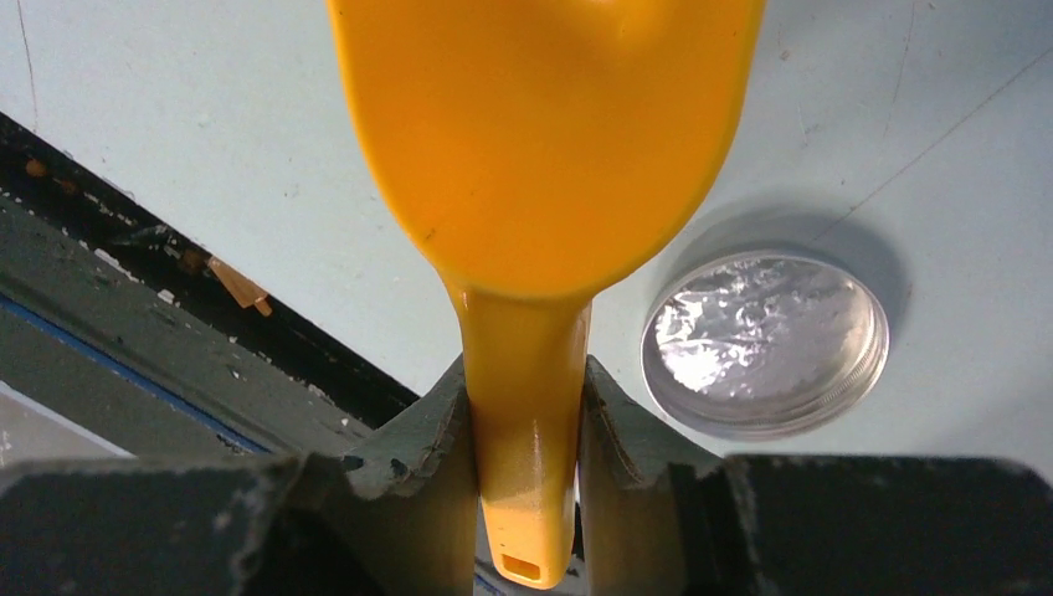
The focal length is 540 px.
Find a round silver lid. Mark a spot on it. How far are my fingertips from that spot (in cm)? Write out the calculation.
Where the fingertips would meet: pixel (528, 363), depth ~ 14.9 cm
Round silver lid: pixel (765, 332), depth ~ 20.2 cm
Ahead = object depth - fingertip depth = 20.2 - 14.9 = 5.3 cm
Right of the fingertips ~ 8.9 cm
Down from the fingertips ~ -0.5 cm
Distance = sqrt(ahead**2 + right**2 + down**2) = sqrt(5.3**2 + 8.9**2 + (-0.5)**2) = 10.4 cm
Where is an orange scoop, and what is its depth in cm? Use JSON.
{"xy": [546, 108], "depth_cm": 7.4}
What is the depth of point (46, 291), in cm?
23.7
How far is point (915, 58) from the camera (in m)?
0.151
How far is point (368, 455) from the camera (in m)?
0.082
